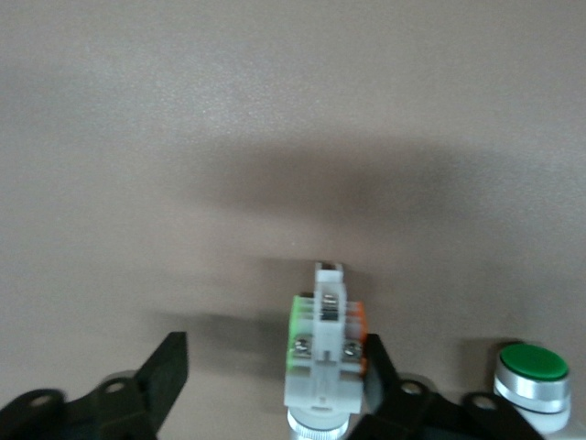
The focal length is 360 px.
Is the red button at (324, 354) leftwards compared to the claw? No
